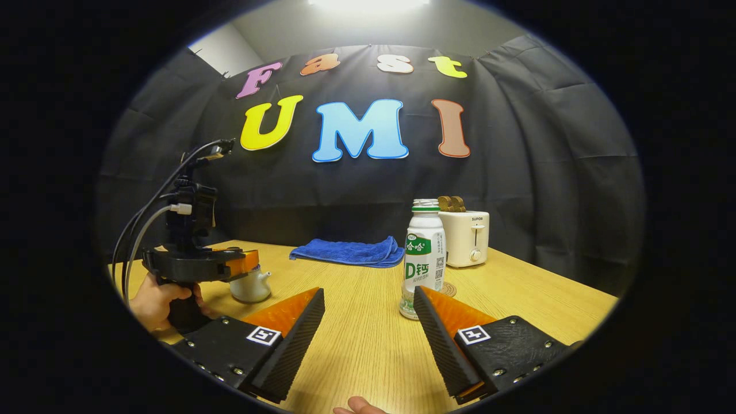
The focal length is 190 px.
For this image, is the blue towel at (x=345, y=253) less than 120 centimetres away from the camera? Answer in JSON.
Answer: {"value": true}
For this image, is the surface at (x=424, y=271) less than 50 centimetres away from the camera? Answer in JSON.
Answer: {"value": true}
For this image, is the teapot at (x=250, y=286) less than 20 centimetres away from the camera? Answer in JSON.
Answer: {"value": false}
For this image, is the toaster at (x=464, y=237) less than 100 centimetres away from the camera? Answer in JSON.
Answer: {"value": true}
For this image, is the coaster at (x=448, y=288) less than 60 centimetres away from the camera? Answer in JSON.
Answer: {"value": true}
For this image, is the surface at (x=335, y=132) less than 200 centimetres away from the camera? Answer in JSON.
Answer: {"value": true}
